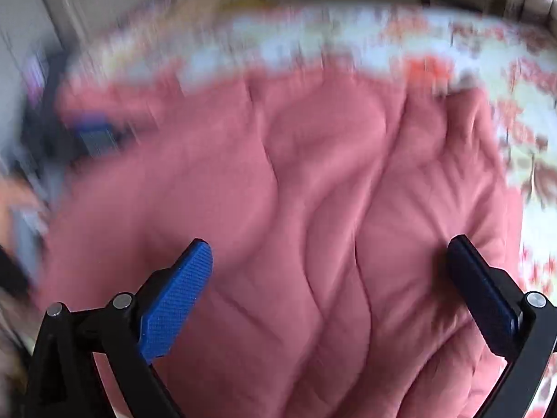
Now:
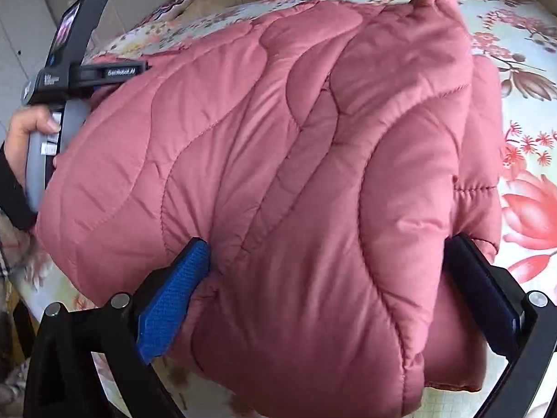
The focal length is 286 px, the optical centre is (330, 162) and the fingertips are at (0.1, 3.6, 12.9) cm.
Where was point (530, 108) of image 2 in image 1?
[545, 225]
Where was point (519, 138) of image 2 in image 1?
[528, 266]
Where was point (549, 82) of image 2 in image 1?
out of view
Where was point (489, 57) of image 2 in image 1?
[513, 143]
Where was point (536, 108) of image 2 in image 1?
[551, 222]
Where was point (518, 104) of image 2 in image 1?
[535, 220]
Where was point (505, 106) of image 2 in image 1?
[523, 227]
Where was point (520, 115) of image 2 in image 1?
[534, 236]
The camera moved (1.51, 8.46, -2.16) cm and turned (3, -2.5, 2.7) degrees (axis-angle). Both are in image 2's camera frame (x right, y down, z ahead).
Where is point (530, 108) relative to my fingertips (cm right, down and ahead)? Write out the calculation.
Same point in image 1: (545, 225)
Lens distortion: too large to triangulate
Estimated depth ~ 17.2 cm
Right of the camera ~ 14.9 cm
Down from the camera ~ -4.0 cm
Offset = (right, down, depth) - fingertips = (14.9, -4.0, 17.2) - (0.1, 3.6, 12.9) = (14.8, -7.6, 4.3) cm
Between the fingers? no
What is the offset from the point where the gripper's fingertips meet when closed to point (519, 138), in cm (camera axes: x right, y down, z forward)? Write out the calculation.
Same point in image 1: (528, 266)
Lens distortion: too large to triangulate
Estimated depth ~ 15.7 cm
Right of the camera ~ 12.4 cm
Down from the camera ~ -1.6 cm
Offset = (right, down, depth) - fingertips = (12.4, -1.6, 15.7) - (0.1, 3.6, 12.9) = (12.3, -5.2, 2.8) cm
Between the fingers? no
